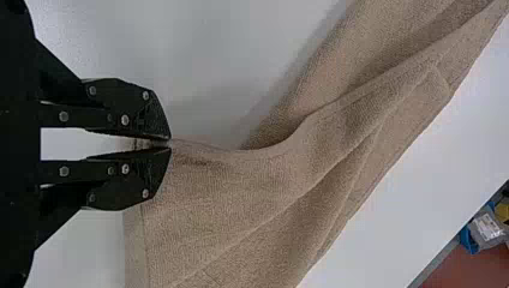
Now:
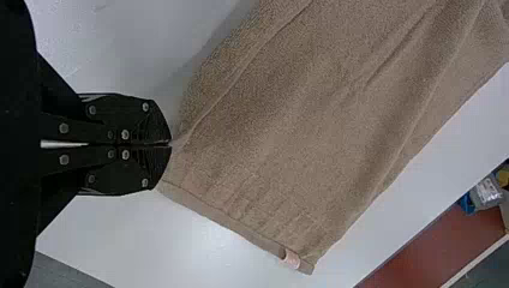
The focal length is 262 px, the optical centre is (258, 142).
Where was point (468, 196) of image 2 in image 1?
[469, 233]
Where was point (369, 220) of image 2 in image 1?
out of view
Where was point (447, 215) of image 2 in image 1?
[450, 255]
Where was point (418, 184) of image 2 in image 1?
[370, 253]
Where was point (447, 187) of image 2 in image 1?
[408, 254]
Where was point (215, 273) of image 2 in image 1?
out of view
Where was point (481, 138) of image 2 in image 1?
[439, 194]
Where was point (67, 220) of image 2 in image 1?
out of view
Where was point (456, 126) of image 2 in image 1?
[405, 183]
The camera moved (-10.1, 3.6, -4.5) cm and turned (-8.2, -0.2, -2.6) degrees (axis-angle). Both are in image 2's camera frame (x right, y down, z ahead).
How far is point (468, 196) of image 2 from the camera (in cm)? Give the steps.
Match in image 1: (469, 233)
Lens distortion: small
Without the rotation = (469, 233) rotated by (8.2, 0.2, 2.6) degrees = (459, 202)
Parallax in x = 459 - 468 = -9 px, too small to triangulate
Depth ~ 172.4 cm
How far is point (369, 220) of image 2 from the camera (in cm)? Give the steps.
Match in image 1: out of view, so can't triangulate
Depth ~ 38.1 cm
